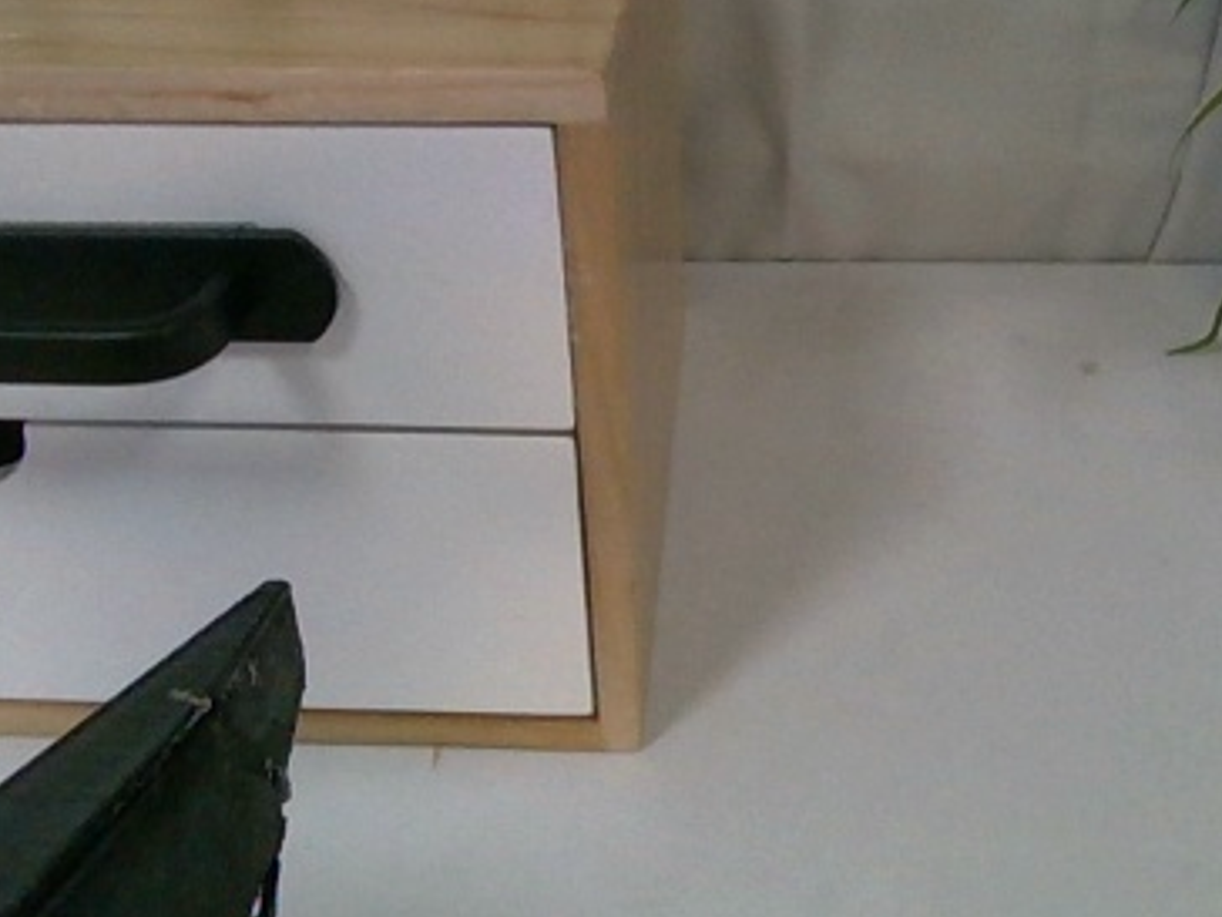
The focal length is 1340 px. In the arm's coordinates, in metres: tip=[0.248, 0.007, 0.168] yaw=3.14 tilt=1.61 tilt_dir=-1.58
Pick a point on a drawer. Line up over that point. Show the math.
Drawer: pixel (448, 283)
Going straight down, the gripper lands: below the picture
Offset right in the picture ≈ -0.068 m
Offset up in the picture ≈ 0.193 m
Picture right, in the arm's axes = (cos(yaw), sin(yaw)) = (cos(3.14), sin(3.14)) = (-1.000, 0.002)
Picture up, in the arm's axes = (-sin(yaw), cos(yaw)) = (-0.002, -1.000)
Move = offset right · picture right + offset up · picture up = -0.068 · (-1.000, 0.002) + 0.193 · (-0.002, -1.000) = (0.068, -0.193) m
Goal = tip + move = (0.248, 0.007) + (0.068, -0.193) = (0.316, -0.186) m
Distance to move = √(0.068² + (-0.193)²) = 0.205 m
Lined up already (within 0.02 m)? 0.205 ≥ 0.02, so no
